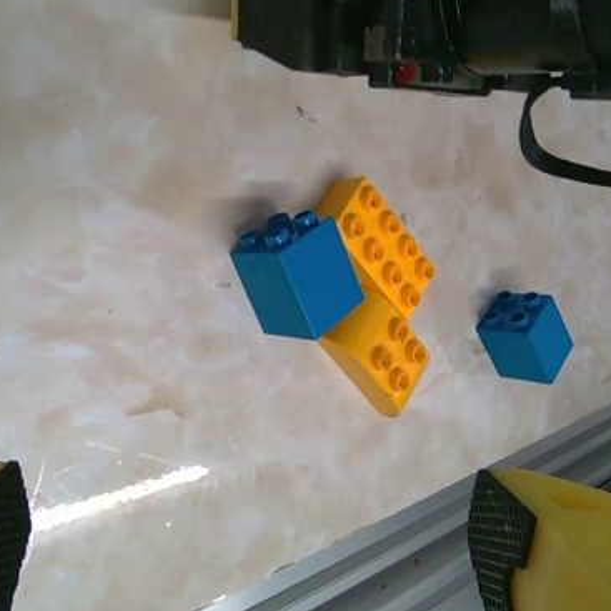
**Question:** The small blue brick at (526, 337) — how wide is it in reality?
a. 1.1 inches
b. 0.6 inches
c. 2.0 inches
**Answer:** c.

